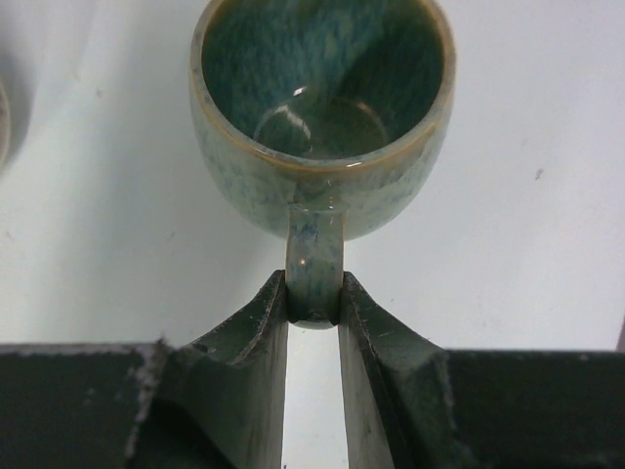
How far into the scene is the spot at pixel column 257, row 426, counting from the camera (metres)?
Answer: Its depth is about 0.075 metres.
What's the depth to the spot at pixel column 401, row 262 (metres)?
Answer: Approximately 0.237 metres.
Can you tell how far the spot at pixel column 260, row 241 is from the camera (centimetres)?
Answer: It's about 21.7 centimetres away.
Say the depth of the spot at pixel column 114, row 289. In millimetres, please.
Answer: Looks like 203 millimetres.
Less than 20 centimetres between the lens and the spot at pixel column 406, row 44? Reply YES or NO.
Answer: YES.
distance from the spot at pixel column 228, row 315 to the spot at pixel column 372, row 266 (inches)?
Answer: Roughly 3.5 inches in a straight line.
